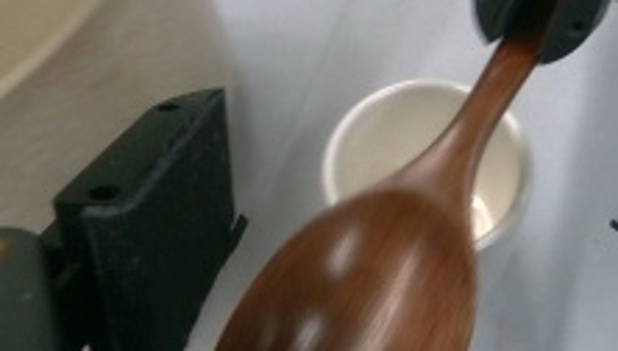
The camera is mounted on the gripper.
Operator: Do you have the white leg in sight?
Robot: Nope
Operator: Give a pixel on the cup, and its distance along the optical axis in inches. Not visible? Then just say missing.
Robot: x=502, y=165, 7.3 in
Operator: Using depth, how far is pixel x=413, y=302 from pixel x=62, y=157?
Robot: Around 5.0 in
